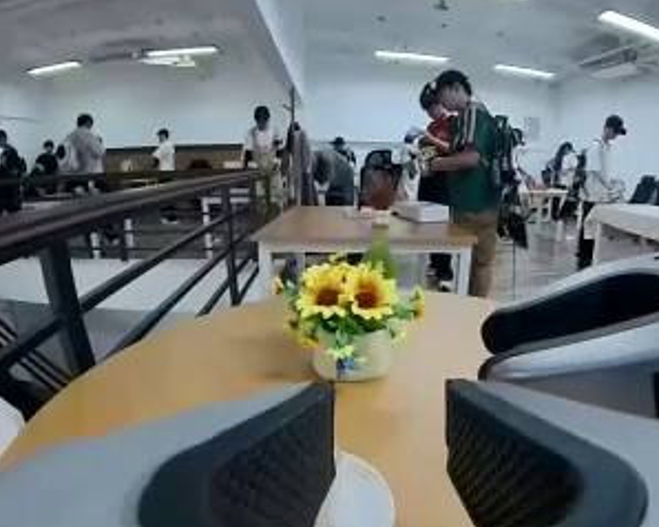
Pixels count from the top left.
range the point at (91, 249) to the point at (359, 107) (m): 4.5
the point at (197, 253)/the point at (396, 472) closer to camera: point at (396, 472)
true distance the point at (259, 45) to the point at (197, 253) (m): 2.1
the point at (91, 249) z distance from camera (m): 3.3
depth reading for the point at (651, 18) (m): 2.5
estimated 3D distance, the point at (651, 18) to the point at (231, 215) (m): 5.8
